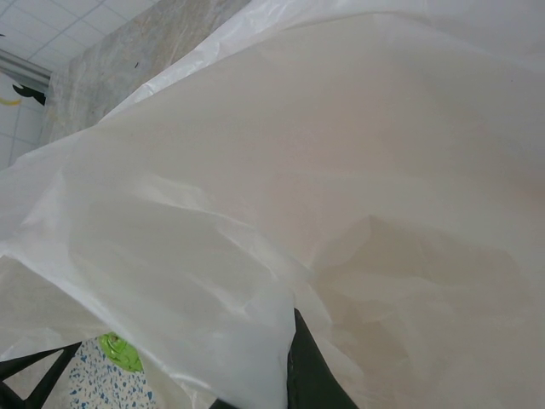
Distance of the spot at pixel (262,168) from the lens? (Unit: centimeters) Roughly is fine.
27 cm.

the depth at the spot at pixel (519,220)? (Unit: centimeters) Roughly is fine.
18 cm.

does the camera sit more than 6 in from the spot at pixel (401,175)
Yes.

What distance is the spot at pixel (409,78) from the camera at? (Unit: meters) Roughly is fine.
0.24 m.

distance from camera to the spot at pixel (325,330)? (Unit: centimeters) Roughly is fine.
23 cm.

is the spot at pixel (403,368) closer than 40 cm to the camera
Yes.

